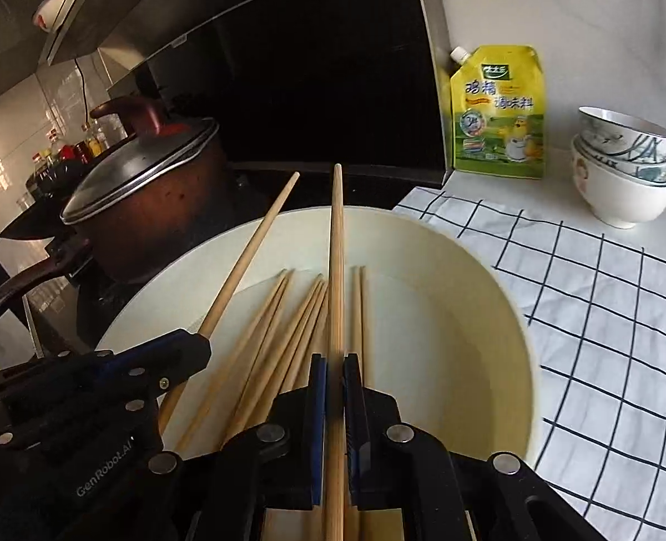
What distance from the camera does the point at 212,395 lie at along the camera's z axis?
22.4 centimetres

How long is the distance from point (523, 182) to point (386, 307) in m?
0.282

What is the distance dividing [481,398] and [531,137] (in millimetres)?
340

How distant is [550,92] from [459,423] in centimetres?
39.8

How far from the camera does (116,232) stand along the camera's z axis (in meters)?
0.254

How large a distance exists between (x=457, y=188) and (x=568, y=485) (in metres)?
0.348

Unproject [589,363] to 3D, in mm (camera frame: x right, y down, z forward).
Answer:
(190, 65, 192)

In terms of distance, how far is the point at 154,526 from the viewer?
43mm

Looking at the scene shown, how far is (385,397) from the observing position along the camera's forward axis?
0.310ft

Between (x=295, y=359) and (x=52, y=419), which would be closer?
(x=52, y=419)

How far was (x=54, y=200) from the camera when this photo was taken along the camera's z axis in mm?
402

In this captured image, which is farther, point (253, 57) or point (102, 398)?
point (253, 57)

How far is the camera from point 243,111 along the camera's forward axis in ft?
1.743

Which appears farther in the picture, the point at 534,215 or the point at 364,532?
the point at 534,215

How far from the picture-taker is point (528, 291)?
0.839 feet

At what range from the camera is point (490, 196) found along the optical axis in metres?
0.371

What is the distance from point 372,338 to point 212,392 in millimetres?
122

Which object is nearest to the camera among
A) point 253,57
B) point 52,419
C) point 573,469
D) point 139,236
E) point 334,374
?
point 52,419

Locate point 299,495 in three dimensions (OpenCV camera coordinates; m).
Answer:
(-0.007, 0.049, 0.063)

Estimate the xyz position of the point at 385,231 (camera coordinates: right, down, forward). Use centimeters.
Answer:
(3.9, -2.9, 24.8)

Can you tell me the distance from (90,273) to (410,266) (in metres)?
0.576

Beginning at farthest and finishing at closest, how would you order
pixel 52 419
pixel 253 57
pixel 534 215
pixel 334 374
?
pixel 253 57 → pixel 534 215 → pixel 334 374 → pixel 52 419

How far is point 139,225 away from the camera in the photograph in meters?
0.256
